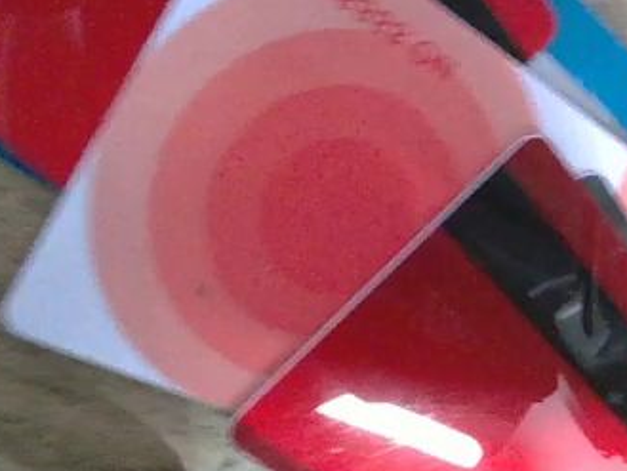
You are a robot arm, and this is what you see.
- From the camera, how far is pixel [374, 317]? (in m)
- That's 0.094 m.
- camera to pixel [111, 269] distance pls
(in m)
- Looks like 0.086 m.
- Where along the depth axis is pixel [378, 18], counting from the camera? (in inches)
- About 3.3 in from the camera.
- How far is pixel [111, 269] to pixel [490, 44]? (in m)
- They're about 0.050 m apart.
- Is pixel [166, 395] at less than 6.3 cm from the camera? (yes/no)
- No.
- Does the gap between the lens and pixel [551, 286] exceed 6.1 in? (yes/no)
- No.
